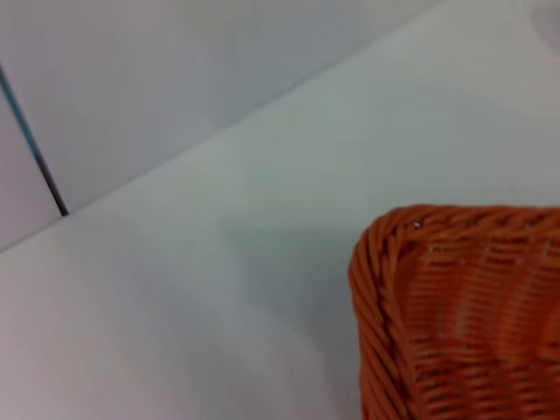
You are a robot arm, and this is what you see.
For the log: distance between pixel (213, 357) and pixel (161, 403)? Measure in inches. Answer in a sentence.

Measured point to point, pixel (213, 357) and pixel (161, 403) are 1.4 inches apart.

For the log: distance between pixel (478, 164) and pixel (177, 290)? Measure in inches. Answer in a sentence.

Measured point to point, pixel (478, 164) and pixel (177, 290) are 8.6 inches apart.

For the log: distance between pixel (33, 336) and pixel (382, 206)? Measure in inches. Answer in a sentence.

Measured point to point, pixel (33, 336) and pixel (382, 206) are 8.6 inches apart.

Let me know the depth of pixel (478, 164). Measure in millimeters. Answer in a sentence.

The distance between the lens and pixel (478, 164) is 365 millimeters.

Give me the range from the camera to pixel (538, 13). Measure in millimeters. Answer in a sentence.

In camera coordinates, pixel (538, 13) has a depth of 450 millimeters.

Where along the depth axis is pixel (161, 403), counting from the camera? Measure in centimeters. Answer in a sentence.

The camera sees pixel (161, 403) at a depth of 27.4 centimeters.

